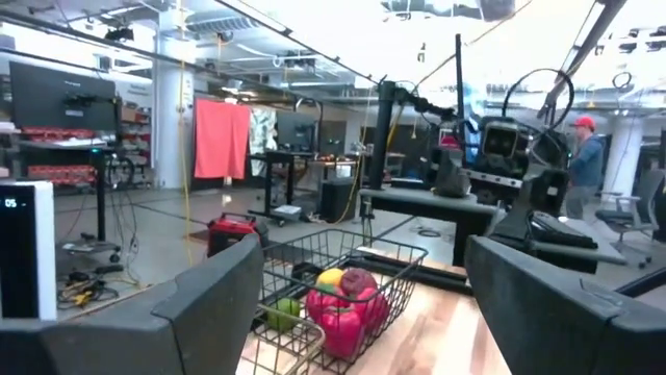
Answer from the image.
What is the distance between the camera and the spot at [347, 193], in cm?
454.2cm, roughly.
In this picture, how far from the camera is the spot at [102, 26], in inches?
The camera is 181.1in from the spot at [102, 26].
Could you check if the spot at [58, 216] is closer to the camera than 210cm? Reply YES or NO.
NO
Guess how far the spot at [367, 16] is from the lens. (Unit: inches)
Around 181.8in.
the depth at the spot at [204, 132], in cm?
Close to 491.7cm.
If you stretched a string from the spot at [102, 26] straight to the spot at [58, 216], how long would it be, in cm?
My estimate is 285.1cm.
